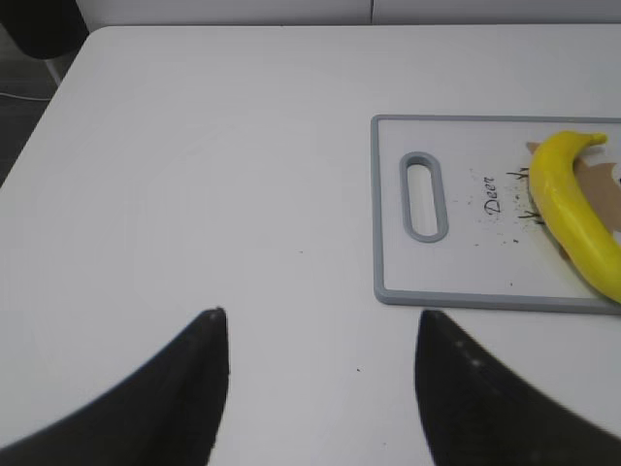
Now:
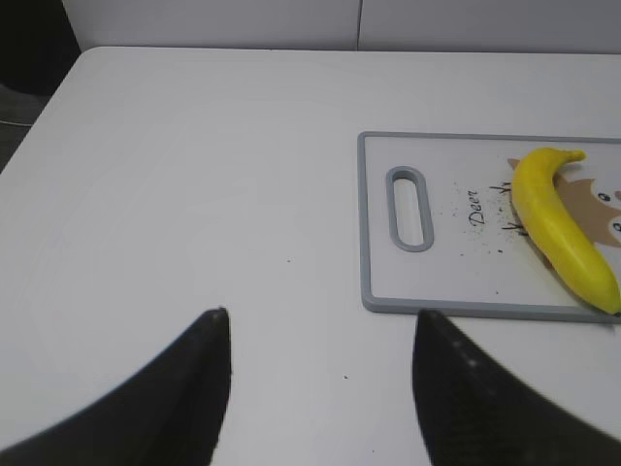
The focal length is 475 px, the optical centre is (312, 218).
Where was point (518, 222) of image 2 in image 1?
[535, 210]
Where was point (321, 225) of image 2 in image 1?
[334, 215]
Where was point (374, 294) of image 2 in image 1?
[386, 287]
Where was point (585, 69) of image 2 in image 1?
[610, 41]
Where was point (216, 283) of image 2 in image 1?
[231, 276]
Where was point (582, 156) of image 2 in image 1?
[604, 139]
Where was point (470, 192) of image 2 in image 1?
[486, 179]
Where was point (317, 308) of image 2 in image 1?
[330, 300]
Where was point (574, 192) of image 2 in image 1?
[594, 178]
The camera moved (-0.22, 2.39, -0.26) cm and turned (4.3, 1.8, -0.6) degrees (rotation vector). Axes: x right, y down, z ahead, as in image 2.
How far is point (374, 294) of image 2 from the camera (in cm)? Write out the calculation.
Match in image 1: (386, 287)
Lens distortion: small
With the camera's turn undone = (386, 287) rotated by (-4.3, -1.8, 0.6) degrees = (371, 324)
Shift in y = 324 − 294 = 30 px
Pixels from centre = 324 − 218 = 106 px
Depth = (focal length × move down − pixels from centre × move ahead) / shift = (475 × 2.39 − 106 × (-0.26)) / 30 = (1135.25 − (-27.56)) / 30 = 1162.81 / 30 = 38.8 cm
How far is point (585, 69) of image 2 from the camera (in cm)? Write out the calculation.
Match in image 1: (610, 41)
Lens distortion: small
With the camera's turn undone = (610, 41) rotated by (-4.3, -1.8, 0.6) degrees = (584, 86)
Shift in y = 86 − 69 = 17 px
Pixels from centre = 86 − 218 = -132 px
Depth = (focal length × move down − pixels from centre × move ahead) / shift = (475 × 2.39 − (-132) × (-0.26)) / 17 = (1135.25 − 34.32) / 17 = 1100.93 / 17 = 64.8 cm
